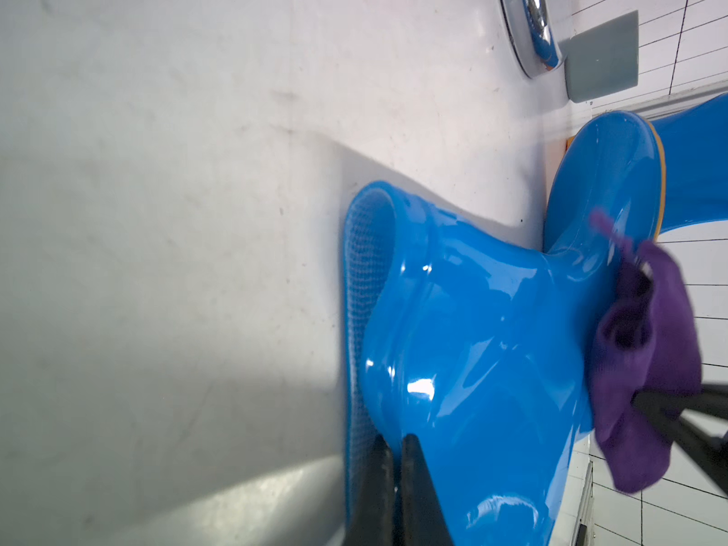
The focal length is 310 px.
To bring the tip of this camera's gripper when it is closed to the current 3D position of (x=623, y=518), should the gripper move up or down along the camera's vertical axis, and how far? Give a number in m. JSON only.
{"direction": "down", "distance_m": 0.424}

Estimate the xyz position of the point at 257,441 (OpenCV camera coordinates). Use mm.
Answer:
(-24, 36, 73)

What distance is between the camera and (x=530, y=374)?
5.79 inches

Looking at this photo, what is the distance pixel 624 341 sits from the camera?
0.193 meters

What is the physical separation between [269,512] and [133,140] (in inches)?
3.12

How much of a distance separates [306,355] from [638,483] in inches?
11.02

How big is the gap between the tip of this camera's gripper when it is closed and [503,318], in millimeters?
73

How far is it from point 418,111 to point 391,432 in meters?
0.109

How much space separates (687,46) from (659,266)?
0.543 meters

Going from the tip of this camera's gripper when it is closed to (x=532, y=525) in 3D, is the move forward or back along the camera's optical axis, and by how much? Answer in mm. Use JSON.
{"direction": "forward", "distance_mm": 42}

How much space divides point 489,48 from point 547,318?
154 millimetres

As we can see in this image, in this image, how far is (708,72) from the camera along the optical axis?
0.481m

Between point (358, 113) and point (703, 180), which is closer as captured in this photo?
point (358, 113)

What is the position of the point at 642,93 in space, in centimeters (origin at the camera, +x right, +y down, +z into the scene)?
(55.3, -33.4, 56.4)

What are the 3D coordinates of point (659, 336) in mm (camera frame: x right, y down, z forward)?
(199, 40, 190)

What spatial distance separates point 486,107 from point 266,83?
0.148 m

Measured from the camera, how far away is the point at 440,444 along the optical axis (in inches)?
4.26

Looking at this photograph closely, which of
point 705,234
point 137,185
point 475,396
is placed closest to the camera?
point 137,185

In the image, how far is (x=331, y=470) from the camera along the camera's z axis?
0.296ft

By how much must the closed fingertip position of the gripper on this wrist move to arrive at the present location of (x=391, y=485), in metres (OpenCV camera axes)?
(-0.001, -0.003, -0.022)

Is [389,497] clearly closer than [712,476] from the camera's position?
Yes

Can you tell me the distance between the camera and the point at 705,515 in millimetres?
503

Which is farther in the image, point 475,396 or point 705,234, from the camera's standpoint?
point 705,234

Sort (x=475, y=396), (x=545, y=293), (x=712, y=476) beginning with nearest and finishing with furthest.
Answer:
(x=475, y=396) → (x=545, y=293) → (x=712, y=476)

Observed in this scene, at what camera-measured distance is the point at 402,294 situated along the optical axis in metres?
0.089

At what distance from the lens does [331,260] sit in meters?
0.088

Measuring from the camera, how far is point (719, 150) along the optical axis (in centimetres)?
28.0
